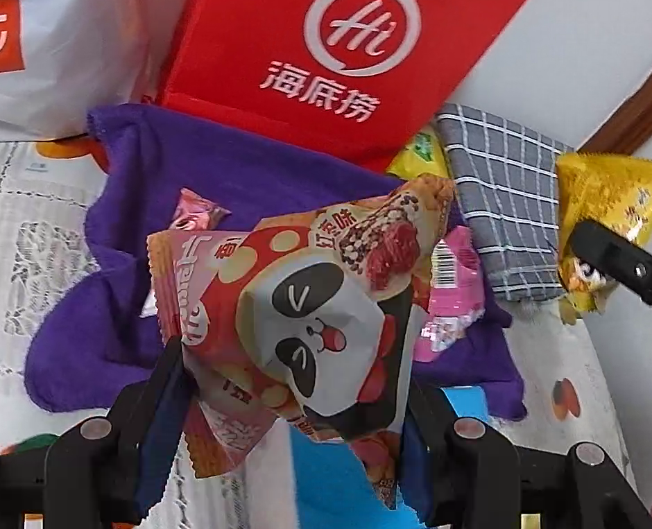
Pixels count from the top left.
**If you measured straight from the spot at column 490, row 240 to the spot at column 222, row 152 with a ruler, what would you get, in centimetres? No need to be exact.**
28 cm

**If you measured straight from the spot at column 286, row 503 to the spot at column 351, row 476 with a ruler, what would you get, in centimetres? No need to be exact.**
3 cm

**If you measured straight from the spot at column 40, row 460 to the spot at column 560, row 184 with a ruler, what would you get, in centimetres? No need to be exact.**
24 cm

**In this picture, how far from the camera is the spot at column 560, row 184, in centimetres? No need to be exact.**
20 cm

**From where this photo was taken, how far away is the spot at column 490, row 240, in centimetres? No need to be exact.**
43 cm

